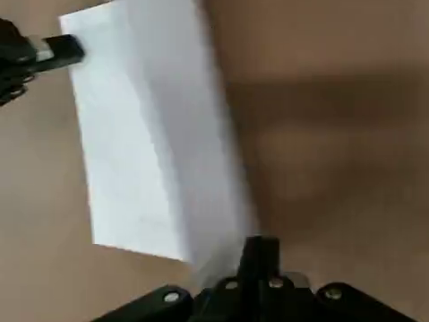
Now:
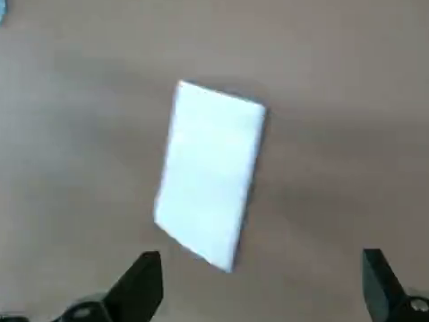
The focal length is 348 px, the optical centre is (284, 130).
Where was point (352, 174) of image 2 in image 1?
[403, 25]
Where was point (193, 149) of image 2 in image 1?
[125, 110]
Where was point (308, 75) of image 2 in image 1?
out of view
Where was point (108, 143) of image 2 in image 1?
[29, 154]
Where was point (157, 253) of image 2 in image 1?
on the gripper
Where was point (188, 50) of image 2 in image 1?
out of view
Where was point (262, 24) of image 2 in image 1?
out of view
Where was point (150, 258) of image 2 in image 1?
on the gripper
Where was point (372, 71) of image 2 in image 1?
out of view
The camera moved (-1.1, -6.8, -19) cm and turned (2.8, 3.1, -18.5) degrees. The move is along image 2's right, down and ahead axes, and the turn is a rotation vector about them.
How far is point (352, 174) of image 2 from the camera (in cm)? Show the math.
In image 1: (403, 25)
Lens distortion: small
With the camera's turn undone = (403, 25) rotated by (-2.8, -3.1, 18.5) degrees = (405, 84)
Parallax in y = 84 - 174 = -90 px
Pixels from centre = 84 - 130 = -46 px
Depth = (focal length * move down - pixels from centre * move ahead) / parallax = (348 * (-6.8) - (-46) * (-19)) / (-90) = (-2366.4 - 874) / (-90) = -3240.4 / (-90) = 36.0 cm
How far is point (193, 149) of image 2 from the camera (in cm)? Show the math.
In image 1: (125, 110)
Lens distortion: small
With the camera's turn undone = (125, 110) rotated by (-2.8, -3.1, 18.5) degrees = (115, 73)
Parallax in x = 115 - 193 = -78 px
Pixels from centre = 115 - 284 = -169 px
Depth = (focal length * move right - pixels from centre * move ahead) / parallax = (348 * (-1.1) - (-169) * (-19)) / (-78) = (-382.8 - 3211) / (-78) = -3593.8 / (-78) = 46.1 cm
